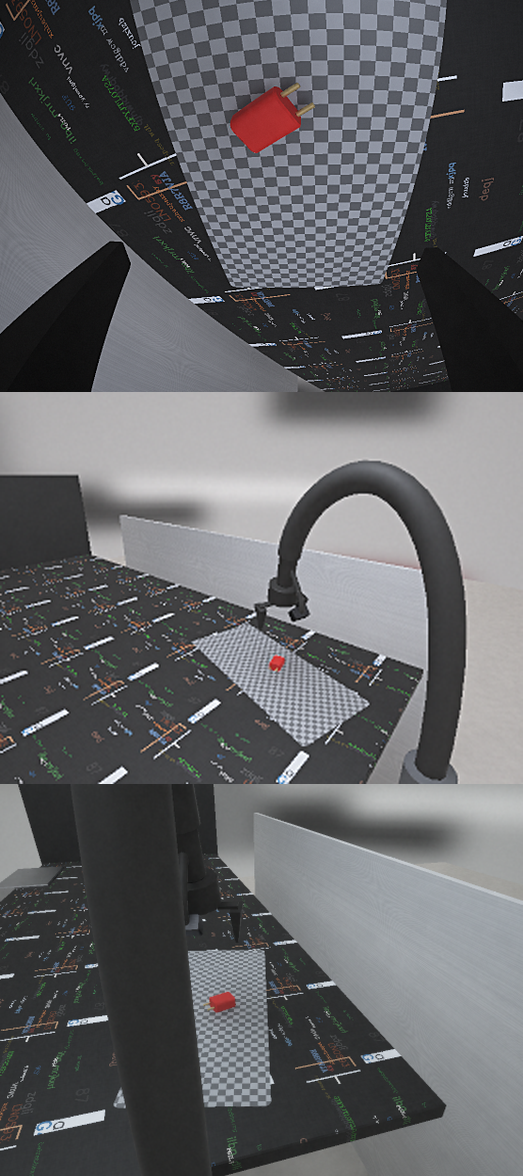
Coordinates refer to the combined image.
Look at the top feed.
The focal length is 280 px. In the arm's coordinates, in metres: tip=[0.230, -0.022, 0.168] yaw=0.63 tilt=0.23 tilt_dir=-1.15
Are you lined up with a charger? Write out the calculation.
Charger: pixel (268, 119)
Where the gripper would land: (287, 94)
Gap right in the image ≈ -0.011 m
Gap up in the image ≈ -0.015 m
Image right, in the arm's axes = (cos(yaw), sin(yaw)) = (cos(0.63), sin(0.63)) = (0.808, 0.589)
Image up, in the arm's axes = (-sin(yaw), cos(yaw)) = (-0.589, 0.808)
Move = gap right × image right + gap up × image up = -0.011 × (0.808, 0.589) + (-0.015) × (-0.589, 0.808) = (0.000, -0.019) m
Target = tip + move = (0.230, -0.022) + (0.000, -0.019) = (0.230, -0.041) m
Distance to move = √(0.000² + (-0.019)²) = 0.019 m
Lined up (within 0.02 m)? 0.019 < 0.02, so yes
